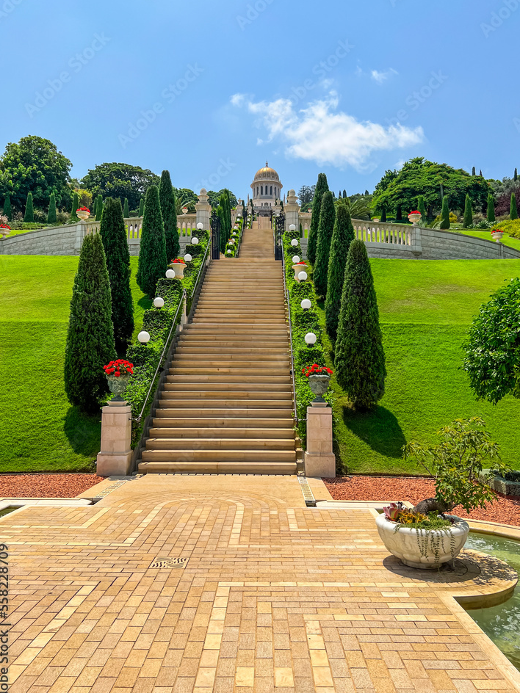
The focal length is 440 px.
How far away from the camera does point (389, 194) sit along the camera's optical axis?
204 ft

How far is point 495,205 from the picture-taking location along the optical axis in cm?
6029

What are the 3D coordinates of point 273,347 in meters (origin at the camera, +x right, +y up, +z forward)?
(0.47, -0.04, 15.22)

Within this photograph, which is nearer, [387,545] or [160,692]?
[160,692]

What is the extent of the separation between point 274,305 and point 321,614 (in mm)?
14698

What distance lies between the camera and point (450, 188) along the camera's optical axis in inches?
2317

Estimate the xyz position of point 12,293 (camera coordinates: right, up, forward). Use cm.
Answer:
(-1109, 239, 1995)

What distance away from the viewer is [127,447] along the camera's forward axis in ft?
34.6

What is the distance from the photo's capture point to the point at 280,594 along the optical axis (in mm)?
4660

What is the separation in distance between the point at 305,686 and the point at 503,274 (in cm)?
2329

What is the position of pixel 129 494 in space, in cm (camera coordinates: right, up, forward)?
(-254, -289, 862)

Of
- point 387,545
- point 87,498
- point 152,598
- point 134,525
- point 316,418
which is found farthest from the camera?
point 316,418

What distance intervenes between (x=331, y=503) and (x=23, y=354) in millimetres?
11091

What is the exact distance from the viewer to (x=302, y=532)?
6585mm

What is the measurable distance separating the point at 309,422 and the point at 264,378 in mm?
3332

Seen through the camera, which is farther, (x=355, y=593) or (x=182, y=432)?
(x=182, y=432)

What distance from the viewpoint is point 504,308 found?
9.72m

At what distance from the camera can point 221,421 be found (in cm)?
1201

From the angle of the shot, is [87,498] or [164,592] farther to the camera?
[87,498]

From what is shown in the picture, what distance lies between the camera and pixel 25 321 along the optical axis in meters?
16.0

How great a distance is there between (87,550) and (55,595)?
1.25 meters

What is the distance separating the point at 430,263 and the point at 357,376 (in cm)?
1426

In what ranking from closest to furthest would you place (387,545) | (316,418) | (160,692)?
(160,692), (387,545), (316,418)
